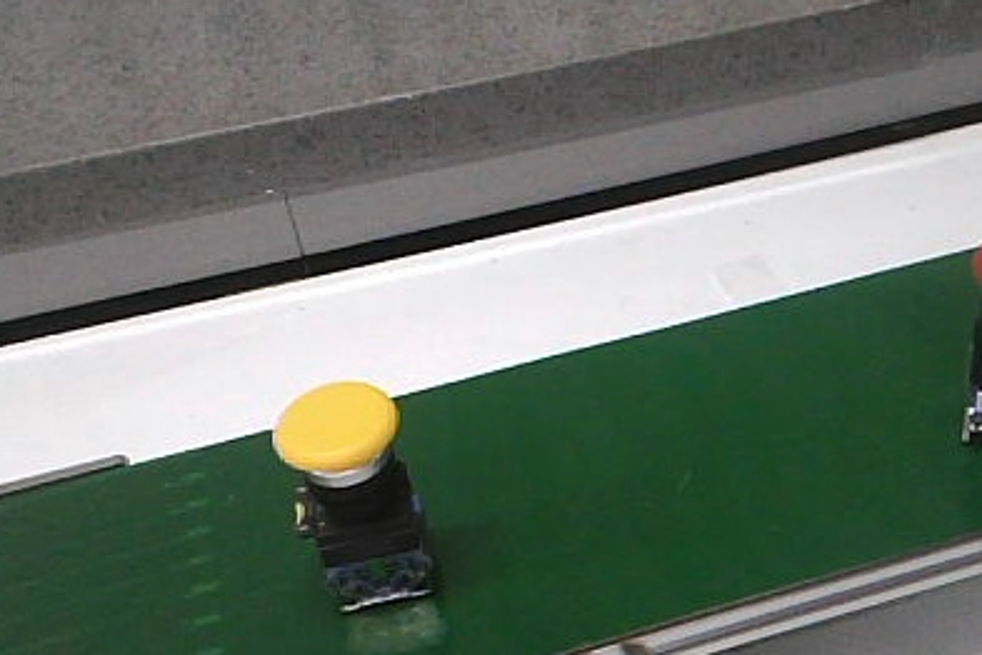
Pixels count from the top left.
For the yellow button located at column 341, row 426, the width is 4 cm.
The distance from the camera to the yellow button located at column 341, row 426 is 37 cm.
